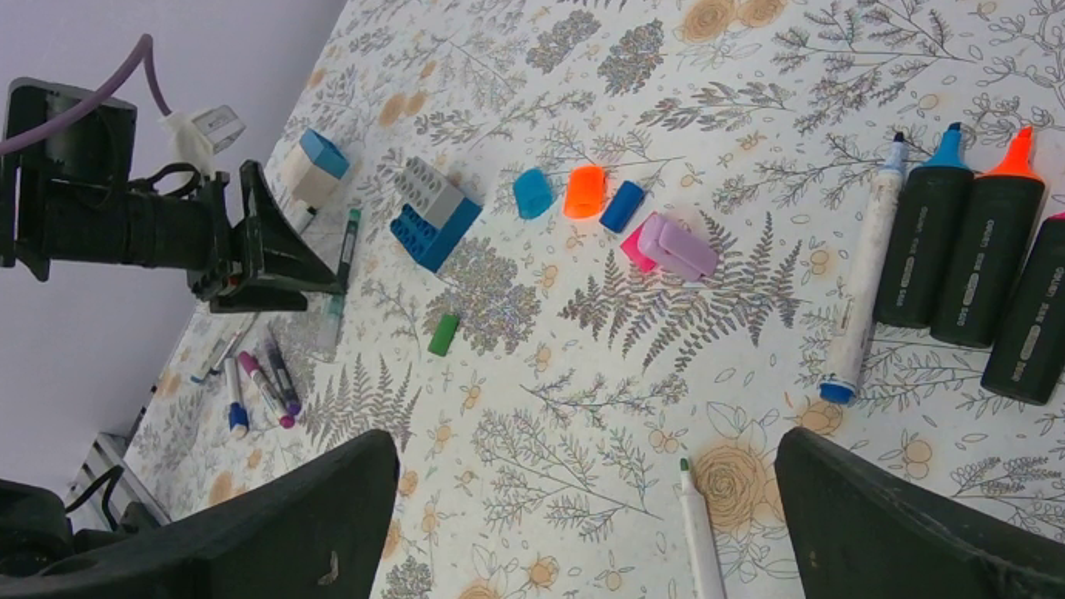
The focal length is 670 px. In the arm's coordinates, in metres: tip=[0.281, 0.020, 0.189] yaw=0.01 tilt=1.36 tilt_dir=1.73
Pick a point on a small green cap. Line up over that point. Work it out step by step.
Small green cap: pixel (445, 332)
Where the gripper would land: (838, 551)
Error right in the image ≈ -0.253 m
Error up in the image ≈ 0.178 m
Image right, in the arm's axes = (cos(yaw), sin(yaw)) = (cos(0.01), sin(0.01)) = (1.000, 0.010)
Image up, in the arm's axes = (-sin(yaw), cos(yaw)) = (-0.010, 1.000)
Move = error right * image right + error up * image up = -0.253 * (1.000, 0.010) + 0.178 * (-0.010, 1.000) = (-0.255, 0.175) m
Goal = tip + move = (0.281, 0.020) + (-0.255, 0.175) = (0.026, 0.195) m
Distance to move = sqrt((-0.255)^2 + 0.175^2) = 0.309 m
Lined up already (within 0.02 m)? 0.309 >= 0.02, so no
